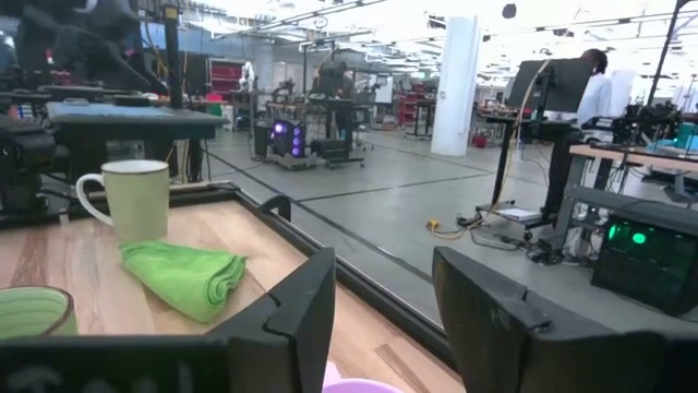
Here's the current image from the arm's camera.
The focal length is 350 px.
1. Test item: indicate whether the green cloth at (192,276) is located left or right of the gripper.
left
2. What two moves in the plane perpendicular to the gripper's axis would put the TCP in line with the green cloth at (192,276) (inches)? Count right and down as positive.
(-7.8, 7.0)
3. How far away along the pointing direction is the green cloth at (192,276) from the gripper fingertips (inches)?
10.3
